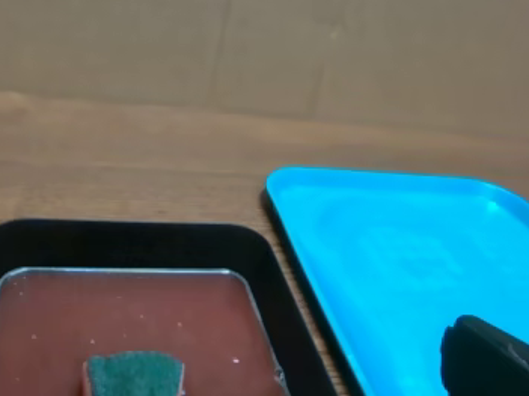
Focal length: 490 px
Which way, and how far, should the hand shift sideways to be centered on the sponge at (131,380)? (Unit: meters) left: 0.038
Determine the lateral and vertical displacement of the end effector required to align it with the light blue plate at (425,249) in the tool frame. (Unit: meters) right: 0.197 and down: 0.191
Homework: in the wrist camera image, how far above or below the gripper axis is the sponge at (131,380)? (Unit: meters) down: 0.133
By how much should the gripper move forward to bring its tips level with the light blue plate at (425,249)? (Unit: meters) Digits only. 0.294
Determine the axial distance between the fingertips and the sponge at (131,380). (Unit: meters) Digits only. 0.102
